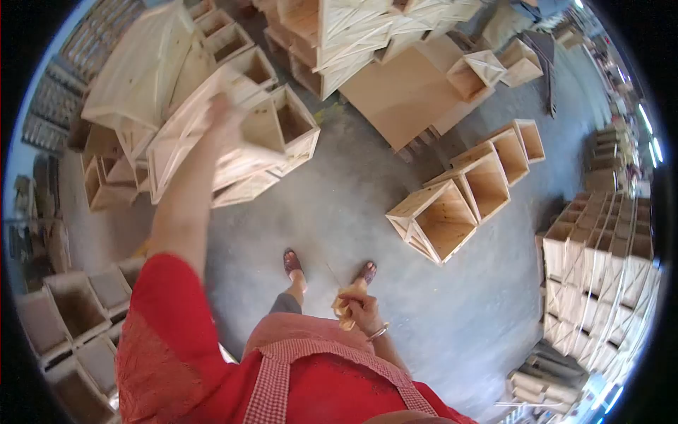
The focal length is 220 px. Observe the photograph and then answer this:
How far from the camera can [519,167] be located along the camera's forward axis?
812mm

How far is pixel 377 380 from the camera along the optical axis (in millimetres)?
220

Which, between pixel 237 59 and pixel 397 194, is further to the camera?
pixel 397 194

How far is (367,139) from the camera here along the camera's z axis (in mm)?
1183

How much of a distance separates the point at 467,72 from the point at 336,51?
2.854 feet

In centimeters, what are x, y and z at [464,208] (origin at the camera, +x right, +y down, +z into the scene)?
(54.4, -3.2, 79.9)

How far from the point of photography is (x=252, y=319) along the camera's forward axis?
1.12m

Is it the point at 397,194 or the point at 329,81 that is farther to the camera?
the point at 397,194

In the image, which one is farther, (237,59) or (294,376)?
(237,59)

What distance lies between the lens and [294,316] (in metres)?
0.69

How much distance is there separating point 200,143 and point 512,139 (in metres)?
1.28

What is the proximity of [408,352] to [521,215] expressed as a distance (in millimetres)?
1348

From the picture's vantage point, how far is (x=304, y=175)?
119.7cm

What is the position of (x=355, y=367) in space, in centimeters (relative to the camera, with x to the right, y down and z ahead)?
(2.6, 19.5, 23.0)

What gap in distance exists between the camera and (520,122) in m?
0.78

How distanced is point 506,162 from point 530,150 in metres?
0.18

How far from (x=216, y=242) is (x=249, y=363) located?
1.10 meters

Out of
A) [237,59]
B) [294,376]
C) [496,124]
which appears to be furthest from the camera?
[496,124]

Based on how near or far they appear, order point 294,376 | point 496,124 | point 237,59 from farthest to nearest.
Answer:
point 496,124
point 237,59
point 294,376

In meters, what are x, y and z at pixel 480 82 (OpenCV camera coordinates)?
(0.949, -0.866, 0.979)

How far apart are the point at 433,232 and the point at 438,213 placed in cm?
10.2

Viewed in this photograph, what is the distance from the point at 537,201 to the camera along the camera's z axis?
1.24 metres

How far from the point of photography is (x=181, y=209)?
24.0 centimetres
